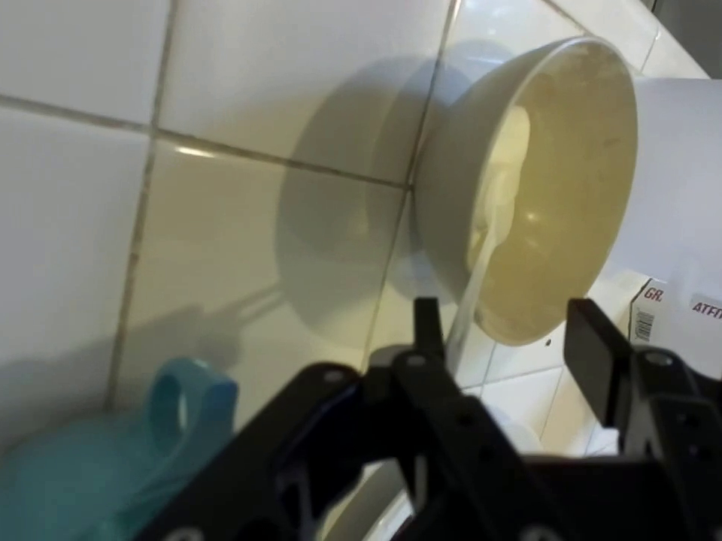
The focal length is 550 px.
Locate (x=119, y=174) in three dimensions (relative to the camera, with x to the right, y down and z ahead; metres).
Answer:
(-0.069, -0.027, 0.164)

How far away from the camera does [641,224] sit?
29.4cm

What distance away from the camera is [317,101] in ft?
0.651

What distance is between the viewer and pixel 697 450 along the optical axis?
0.277 ft

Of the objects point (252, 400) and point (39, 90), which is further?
point (252, 400)

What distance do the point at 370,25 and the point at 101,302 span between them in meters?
0.132

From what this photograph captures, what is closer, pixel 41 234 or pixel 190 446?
pixel 190 446

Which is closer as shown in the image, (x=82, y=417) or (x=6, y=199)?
(x=6, y=199)

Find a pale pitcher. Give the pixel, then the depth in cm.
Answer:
(75,471), 14.2 cm

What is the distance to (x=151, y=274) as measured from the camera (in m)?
0.180

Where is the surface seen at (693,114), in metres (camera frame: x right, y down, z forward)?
(0.175, -0.083, 0.278)

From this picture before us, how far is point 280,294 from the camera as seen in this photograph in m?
0.215

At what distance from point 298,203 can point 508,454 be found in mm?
140

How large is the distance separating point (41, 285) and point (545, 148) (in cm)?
21.2

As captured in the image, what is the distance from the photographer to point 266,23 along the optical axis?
177 millimetres

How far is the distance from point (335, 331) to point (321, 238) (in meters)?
0.045

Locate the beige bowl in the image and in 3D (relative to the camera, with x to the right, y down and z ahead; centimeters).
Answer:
[451,172], at (3.2, -3.5, 19.2)

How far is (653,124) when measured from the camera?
11.52 inches

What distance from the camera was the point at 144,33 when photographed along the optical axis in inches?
6.16

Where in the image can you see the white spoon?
(498, 213)
